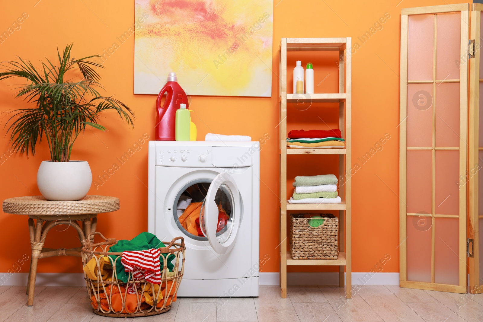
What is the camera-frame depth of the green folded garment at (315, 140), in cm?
205.3
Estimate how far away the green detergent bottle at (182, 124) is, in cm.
207.0
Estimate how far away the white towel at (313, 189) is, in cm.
205.7
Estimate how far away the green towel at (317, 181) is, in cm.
206.2
